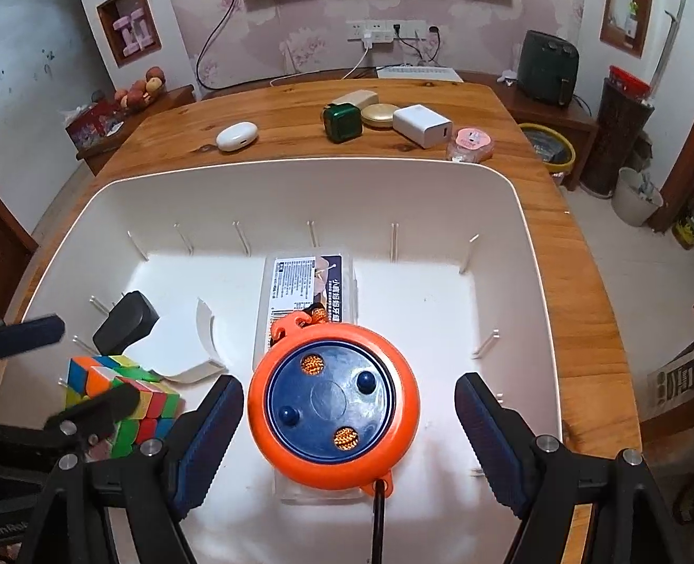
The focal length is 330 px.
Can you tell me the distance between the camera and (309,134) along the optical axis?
36.3 cm

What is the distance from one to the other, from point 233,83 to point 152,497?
1.668 metres

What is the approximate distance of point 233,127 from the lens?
0.359m

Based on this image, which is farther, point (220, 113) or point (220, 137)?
point (220, 113)

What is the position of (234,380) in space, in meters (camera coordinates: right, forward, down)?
(-0.039, 0.104, 0.034)

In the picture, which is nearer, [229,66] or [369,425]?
[369,425]

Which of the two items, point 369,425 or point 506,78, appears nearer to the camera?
point 369,425

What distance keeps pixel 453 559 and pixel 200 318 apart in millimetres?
221

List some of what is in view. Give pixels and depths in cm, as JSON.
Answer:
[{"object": "white oval case", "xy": [237, 136], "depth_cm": 34.8}, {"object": "green cube-shaped box", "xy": [343, 122], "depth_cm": 32.6}, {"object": "white charger block", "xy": [422, 125], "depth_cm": 31.0}, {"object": "orange reel", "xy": [335, 407], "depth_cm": 12.3}]

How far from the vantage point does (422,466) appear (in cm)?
15.9

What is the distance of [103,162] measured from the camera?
1.033m

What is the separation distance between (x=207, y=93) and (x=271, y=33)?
1.451 feet

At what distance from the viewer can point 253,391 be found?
0.423ft

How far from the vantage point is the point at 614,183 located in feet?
3.559

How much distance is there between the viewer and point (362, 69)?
1.202 meters

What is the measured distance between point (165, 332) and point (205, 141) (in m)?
0.309

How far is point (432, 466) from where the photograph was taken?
0.158m

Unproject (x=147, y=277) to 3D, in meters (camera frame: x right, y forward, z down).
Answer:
(-0.181, 0.256, -0.005)
